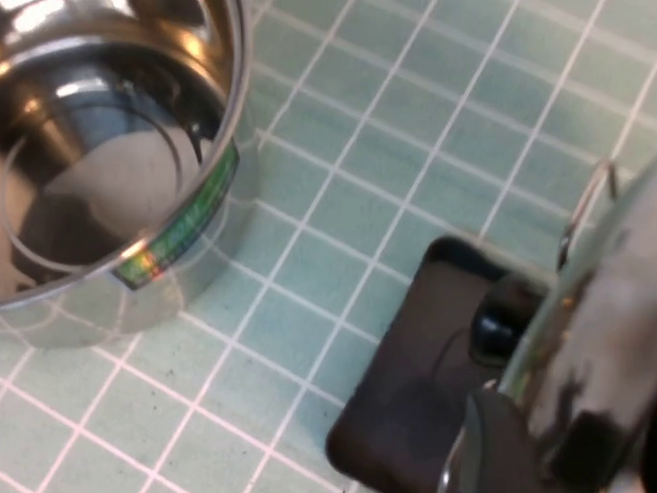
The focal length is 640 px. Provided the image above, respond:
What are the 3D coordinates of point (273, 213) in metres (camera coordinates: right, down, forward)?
(-0.035, -0.021, 0.404)

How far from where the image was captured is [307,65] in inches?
17.34

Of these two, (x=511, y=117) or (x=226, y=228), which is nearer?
(x=226, y=228)

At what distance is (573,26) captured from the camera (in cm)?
45.2

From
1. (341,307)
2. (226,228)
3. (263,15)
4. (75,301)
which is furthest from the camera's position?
(263,15)

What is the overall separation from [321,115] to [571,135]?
0.165 meters

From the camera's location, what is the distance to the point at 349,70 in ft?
1.445

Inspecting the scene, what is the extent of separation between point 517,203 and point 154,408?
0.253 meters

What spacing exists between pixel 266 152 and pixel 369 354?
0.146 meters

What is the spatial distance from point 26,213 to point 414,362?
25.3 cm

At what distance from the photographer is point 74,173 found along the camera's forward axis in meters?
0.406

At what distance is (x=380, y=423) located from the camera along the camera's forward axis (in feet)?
1.198

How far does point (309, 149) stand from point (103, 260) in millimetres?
193

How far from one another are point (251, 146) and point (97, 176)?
131mm

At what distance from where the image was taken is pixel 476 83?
439 mm

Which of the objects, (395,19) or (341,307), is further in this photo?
(395,19)

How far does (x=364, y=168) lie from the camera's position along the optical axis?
1.367 ft

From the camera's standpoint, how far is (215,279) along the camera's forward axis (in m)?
0.386

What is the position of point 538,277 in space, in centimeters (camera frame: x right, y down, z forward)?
(12.8, 1.9, 39.5)

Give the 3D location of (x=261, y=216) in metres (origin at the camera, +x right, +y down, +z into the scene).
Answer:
(-0.042, -0.019, 0.402)

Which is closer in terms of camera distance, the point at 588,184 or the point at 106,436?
the point at 106,436

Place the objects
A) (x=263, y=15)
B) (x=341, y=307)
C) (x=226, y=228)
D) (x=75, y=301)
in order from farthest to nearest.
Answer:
(x=263, y=15)
(x=341, y=307)
(x=226, y=228)
(x=75, y=301)

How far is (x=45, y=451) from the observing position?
35.5 cm
